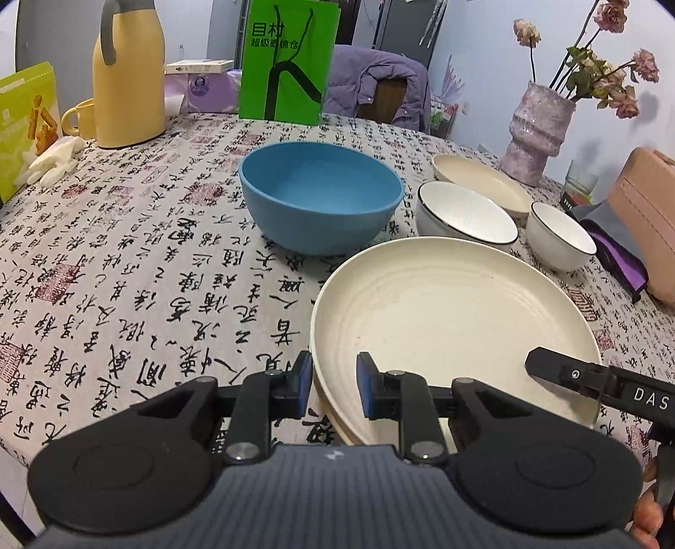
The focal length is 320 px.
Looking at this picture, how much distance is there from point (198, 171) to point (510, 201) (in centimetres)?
52.2

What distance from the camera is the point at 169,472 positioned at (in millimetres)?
47

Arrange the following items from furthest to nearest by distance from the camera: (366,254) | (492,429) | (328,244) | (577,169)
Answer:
(577,169)
(328,244)
(366,254)
(492,429)

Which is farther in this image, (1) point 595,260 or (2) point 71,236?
(1) point 595,260

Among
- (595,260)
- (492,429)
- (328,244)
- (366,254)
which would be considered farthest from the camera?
(595,260)

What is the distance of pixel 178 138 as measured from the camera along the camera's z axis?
18.18 inches

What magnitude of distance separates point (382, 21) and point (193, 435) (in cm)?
334.6

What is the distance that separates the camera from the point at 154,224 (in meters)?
0.294

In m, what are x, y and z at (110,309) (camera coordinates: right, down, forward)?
(-0.183, 0.023, 0.208)

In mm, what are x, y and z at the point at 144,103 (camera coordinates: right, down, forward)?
(-331, -307, 406)

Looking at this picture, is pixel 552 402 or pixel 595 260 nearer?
pixel 552 402

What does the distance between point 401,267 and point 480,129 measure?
1752mm

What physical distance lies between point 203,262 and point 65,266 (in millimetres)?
154

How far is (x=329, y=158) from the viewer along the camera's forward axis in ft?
1.083

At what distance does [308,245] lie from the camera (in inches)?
9.93

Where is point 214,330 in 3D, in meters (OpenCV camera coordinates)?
(-0.089, 0.036, 0.219)

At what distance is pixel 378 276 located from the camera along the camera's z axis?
225 millimetres

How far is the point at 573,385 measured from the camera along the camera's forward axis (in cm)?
14.2

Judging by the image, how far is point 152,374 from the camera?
0.595ft

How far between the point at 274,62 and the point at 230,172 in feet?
1.022

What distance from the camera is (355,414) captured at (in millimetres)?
146

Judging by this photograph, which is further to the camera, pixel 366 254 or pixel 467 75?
pixel 467 75

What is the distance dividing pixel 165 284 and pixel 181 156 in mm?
284
